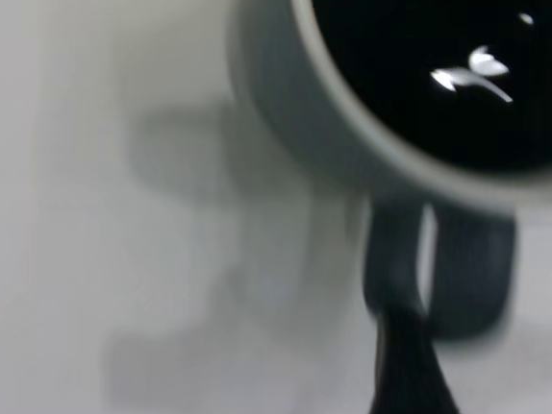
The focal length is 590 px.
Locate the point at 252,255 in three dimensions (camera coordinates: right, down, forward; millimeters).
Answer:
(-8, 16, 194)

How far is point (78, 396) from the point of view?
198 mm

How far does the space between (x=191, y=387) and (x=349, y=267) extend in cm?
6.7

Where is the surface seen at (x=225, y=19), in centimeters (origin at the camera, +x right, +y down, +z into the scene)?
(-1.6, -5.9, 18.6)

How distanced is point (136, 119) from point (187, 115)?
1.6 cm

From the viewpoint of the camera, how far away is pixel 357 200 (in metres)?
0.194

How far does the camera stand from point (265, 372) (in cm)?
19.9

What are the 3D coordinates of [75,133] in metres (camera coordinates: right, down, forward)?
(-0.063, -0.023, 0.188)

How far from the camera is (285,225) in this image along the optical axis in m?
0.193

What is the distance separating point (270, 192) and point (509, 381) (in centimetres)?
10.5

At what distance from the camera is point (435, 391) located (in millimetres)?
90

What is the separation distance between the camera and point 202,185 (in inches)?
7.53

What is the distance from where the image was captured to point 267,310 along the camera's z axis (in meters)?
0.197

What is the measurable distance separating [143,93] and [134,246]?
0.049 meters

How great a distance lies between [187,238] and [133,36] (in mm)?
66

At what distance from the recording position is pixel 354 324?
198mm

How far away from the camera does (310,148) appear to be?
7.49 inches

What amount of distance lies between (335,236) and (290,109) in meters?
0.044
